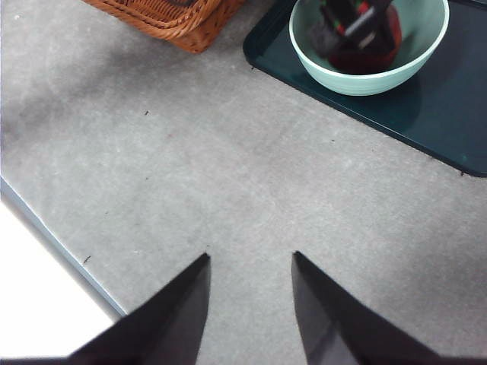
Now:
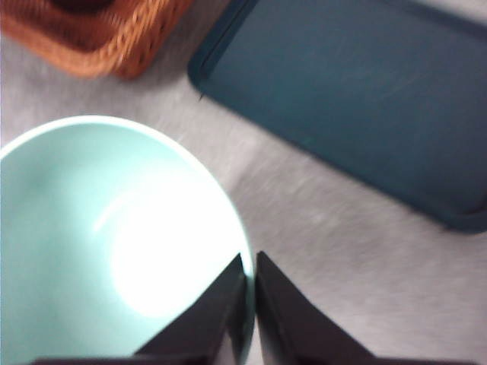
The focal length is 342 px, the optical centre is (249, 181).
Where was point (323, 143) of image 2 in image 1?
[357, 101]
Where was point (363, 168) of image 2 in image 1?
[392, 121]
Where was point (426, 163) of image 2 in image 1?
[450, 118]
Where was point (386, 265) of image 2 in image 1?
[409, 202]
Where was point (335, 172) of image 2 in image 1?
[366, 126]
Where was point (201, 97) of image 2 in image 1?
[253, 68]
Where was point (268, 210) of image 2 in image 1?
[306, 156]
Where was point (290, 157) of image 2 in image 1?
[327, 114]
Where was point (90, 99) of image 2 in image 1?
[161, 69]
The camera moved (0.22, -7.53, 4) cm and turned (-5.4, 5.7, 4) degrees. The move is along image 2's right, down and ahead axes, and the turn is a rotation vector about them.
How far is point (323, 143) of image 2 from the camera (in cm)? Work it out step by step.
In image 1: (357, 101)
Lens distortion: small
Corrected for the turn = (357, 101) rotated by (5.4, -5.7, -4) degrees = (316, 62)
Parallax in y = 62 - 143 = -81 px
Pixels from centre = 62 - 181 = -119 px
Depth = (focal length * move down - pixels from centre * move ahead) / parallax = (342 * (-7.53) - (-119) * 4) / (-81) = (-2575.26 - (-476)) / (-81) = -2099.26 / (-81) = 25.9 cm
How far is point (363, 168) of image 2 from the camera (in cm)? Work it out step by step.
In image 1: (392, 121)
Lens distortion: small
Corrected for the turn = (392, 121) rotated by (5.4, -5.7, -4) degrees = (351, 81)
Parallax in y = 81 - 168 = -87 px
Pixels from centre = 81 - 181 = -100 px
Depth = (focal length * move down - pixels from centre * move ahead) / parallax = (342 * (-7.53) - (-100) * 4) / (-87) = (-2575.26 - (-400)) / (-87) = -2175.26 / (-87) = 25.0 cm
